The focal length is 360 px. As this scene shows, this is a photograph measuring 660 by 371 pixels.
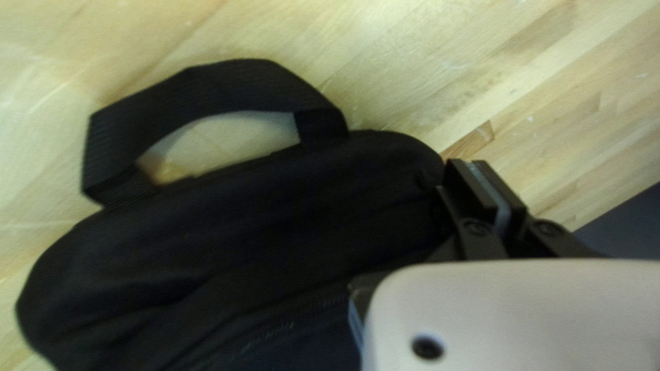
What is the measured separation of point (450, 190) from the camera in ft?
0.515

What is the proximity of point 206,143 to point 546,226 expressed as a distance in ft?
0.466

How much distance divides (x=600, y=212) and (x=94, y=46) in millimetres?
609

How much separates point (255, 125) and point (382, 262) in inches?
3.41

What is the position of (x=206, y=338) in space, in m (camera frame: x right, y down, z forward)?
(-0.044, 0.060, 0.136)

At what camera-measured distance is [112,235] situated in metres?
0.159

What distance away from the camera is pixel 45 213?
0.544 ft

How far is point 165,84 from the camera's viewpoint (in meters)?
0.139

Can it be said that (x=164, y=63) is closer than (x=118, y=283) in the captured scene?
Yes

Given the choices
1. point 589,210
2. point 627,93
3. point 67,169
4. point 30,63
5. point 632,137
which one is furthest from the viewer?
point 589,210

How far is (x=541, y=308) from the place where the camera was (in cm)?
7.3

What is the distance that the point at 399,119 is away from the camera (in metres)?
0.209

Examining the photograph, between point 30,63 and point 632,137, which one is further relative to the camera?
point 632,137

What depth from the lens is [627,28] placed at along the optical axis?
0.751 ft

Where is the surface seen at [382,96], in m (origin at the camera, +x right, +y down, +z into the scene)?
(0.032, -0.044, 0.191)

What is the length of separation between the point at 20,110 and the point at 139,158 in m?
0.045

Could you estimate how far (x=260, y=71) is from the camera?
14.7 cm
